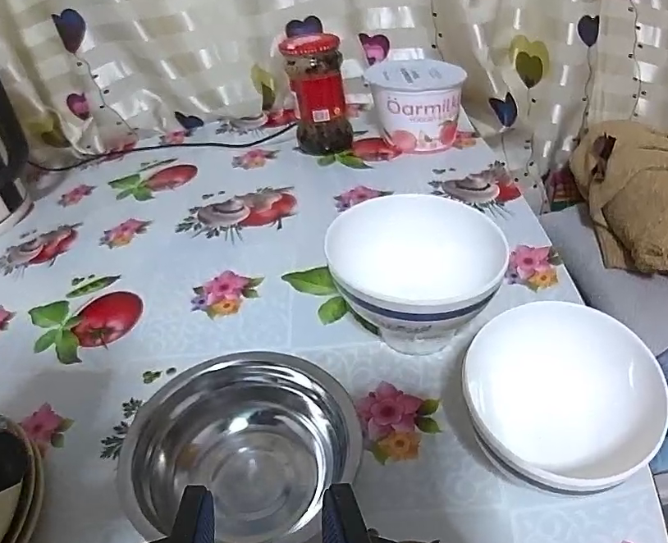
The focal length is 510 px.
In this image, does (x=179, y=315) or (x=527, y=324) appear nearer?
(x=527, y=324)

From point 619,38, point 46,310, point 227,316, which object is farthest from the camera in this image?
point 619,38

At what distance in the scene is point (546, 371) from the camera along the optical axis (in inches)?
10.27

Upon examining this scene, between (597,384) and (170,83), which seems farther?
(170,83)

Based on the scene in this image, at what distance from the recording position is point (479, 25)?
1.734 feet

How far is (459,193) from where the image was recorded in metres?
0.477

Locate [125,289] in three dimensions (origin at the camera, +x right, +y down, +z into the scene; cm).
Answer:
(-18.1, 1.1, 41.3)

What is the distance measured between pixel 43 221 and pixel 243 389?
0.444 m

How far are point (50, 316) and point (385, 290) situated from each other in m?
0.295

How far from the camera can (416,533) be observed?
227 millimetres

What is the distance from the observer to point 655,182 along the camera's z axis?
0.526 metres

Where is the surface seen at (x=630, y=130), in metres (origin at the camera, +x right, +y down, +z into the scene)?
(0.415, -0.215, 0.602)

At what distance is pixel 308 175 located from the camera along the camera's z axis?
0.533 meters

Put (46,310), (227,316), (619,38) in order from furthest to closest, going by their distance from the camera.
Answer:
(619,38), (46,310), (227,316)

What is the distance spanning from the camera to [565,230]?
0.656 metres

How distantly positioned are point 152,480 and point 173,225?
301mm

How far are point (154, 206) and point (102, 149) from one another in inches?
10.25

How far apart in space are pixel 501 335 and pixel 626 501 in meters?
0.118

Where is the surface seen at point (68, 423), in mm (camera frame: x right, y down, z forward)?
(-183, 101, 302)

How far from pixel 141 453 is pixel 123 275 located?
0.226m

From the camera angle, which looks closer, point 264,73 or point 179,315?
point 179,315

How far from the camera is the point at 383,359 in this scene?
1.051ft

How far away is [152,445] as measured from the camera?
0.252 m
